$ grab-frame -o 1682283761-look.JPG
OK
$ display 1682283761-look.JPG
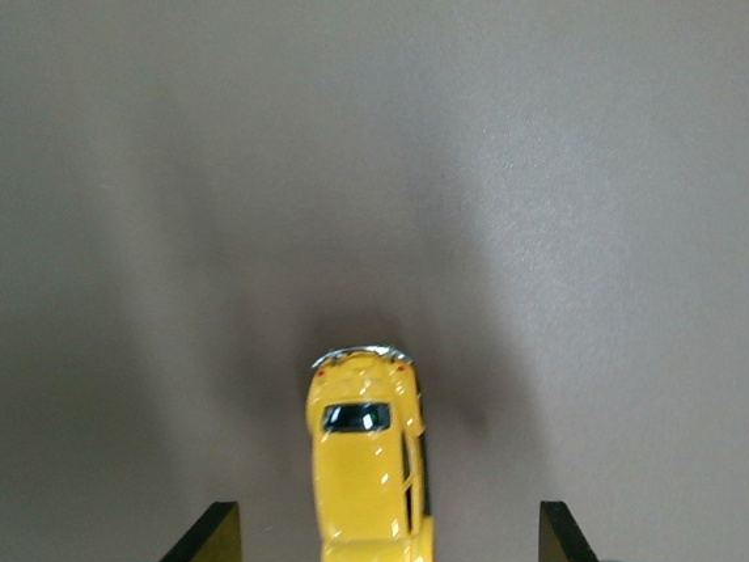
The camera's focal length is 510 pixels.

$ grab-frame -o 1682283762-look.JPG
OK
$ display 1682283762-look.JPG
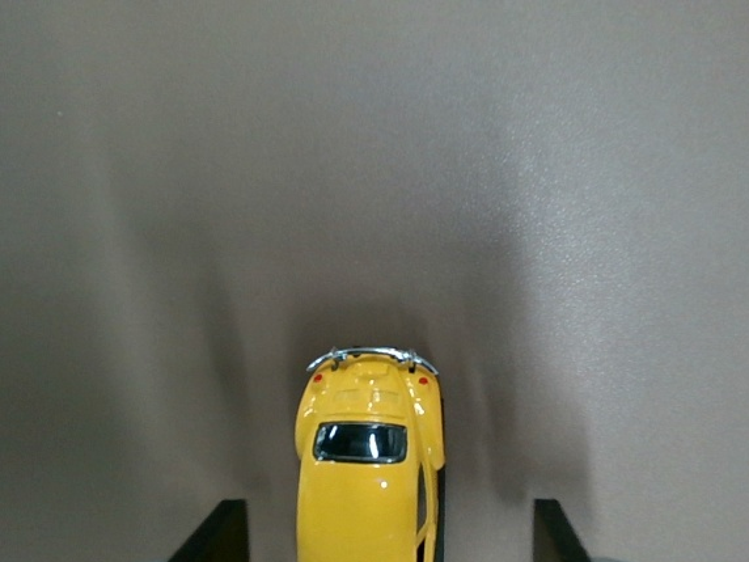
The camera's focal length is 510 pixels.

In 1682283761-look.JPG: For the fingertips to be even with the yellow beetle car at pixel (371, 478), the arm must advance 1.1 inches.
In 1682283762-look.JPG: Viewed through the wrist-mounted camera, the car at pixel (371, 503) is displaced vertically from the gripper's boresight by 0.6 inches up.
